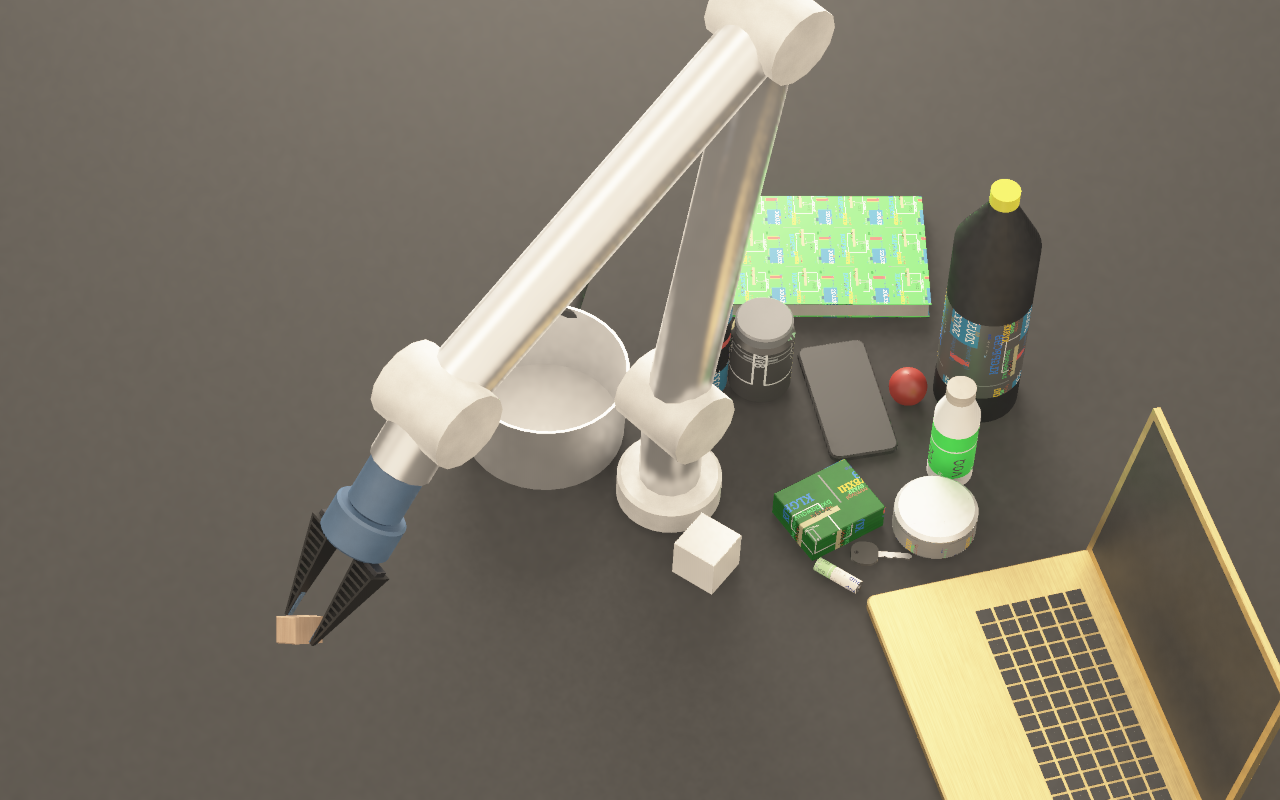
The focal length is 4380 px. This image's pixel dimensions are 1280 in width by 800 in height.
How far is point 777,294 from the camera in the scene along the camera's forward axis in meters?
4.586

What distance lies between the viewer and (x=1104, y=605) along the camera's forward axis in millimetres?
4360

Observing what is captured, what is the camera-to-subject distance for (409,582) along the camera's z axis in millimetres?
4360

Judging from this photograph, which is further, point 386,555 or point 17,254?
point 17,254

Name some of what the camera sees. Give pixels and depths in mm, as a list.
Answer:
- cube (706, 553): 4336 mm
- ball (908, 386): 4497 mm

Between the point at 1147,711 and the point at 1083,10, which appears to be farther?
the point at 1083,10

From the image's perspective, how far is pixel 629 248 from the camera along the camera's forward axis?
4646mm

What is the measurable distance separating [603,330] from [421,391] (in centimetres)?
57.3

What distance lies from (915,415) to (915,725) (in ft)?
1.296

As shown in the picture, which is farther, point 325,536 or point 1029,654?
point 1029,654

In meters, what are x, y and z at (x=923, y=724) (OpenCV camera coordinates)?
(0.276, 0.316, 4.261)

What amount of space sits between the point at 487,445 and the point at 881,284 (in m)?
0.477

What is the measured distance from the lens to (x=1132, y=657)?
4321mm

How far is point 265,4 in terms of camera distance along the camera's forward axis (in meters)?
4.850

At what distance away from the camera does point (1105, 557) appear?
4.365 meters

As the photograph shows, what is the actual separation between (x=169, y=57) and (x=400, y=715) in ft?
2.989

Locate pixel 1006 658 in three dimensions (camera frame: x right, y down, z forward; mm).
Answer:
(361, 254, 4314)

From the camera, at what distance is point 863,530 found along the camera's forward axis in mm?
4411
